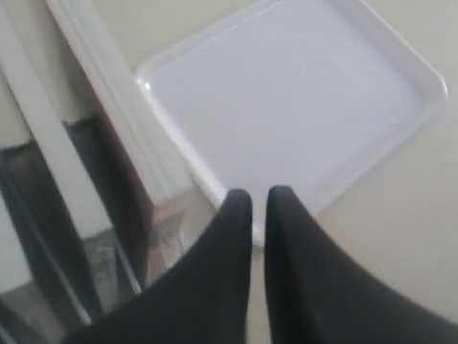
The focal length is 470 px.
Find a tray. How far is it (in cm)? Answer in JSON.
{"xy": [290, 92], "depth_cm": 44.2}
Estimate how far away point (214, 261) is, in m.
0.08
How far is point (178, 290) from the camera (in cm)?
7.0
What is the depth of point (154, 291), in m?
0.07
